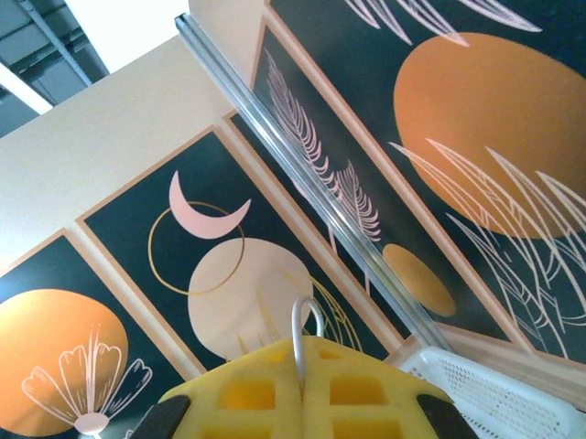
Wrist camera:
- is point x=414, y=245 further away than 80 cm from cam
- No
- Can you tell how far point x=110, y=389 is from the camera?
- It's roughly 67 cm from the lens.
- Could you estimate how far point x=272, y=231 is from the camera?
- I'd estimate 76 cm.
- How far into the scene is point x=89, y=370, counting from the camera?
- About 67 cm from the camera.
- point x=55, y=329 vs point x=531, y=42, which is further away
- Farther: point x=55, y=329
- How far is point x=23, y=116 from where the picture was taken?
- Roughly 324 cm from the viewpoint.
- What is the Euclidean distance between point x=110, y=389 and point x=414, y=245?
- Straight line: 62 cm.
